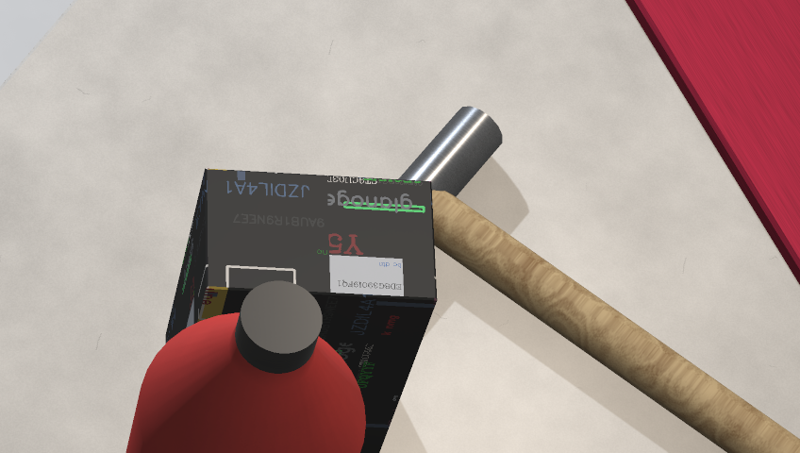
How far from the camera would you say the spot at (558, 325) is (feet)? 5.1 ft.
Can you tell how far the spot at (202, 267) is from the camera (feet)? 4.6 ft.
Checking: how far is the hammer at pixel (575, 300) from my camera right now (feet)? 5.1 ft.
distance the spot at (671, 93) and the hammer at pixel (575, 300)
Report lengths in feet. 0.5 ft.
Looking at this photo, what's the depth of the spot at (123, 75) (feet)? 5.3 ft.
